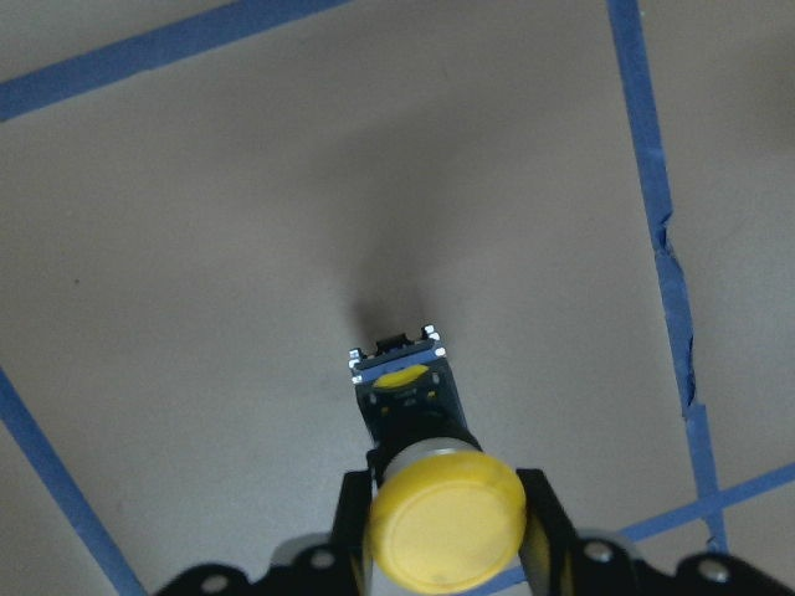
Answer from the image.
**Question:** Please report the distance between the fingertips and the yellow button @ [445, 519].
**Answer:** 2.4 cm

